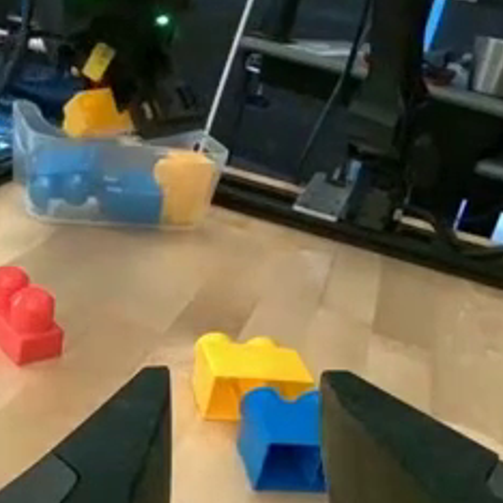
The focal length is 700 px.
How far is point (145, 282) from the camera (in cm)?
56.6
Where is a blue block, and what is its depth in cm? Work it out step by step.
Position in the image: (280, 424)
Edges: (281, 396), (281, 491)
Size in pixels = 491 - 396 = 95 px
Physical size ≈ 5.0 cm
Depth = focal length × physical size / size in pixels = 700 × 5.0 / 95 = 36.8 cm
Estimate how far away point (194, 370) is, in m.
0.447
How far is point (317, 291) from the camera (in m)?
0.619
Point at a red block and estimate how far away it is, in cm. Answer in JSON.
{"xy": [13, 306], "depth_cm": 42.7}
